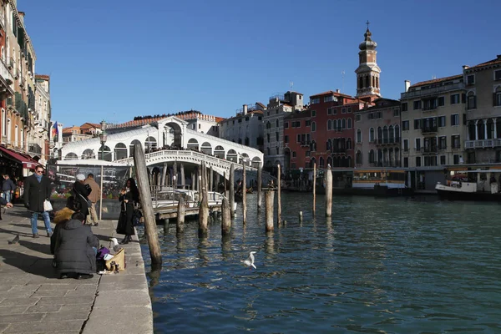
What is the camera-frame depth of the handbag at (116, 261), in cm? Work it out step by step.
Edge pixels: (120, 248), (120, 271)
True size across the line of sight: about 32.8 cm
Size in pixels = 271 - 248 = 23 px
Focal length: about 500 px
Distance from the camera = focal length * true size / size in pixels = 500 * 32.8 / 23 = 713.0 cm
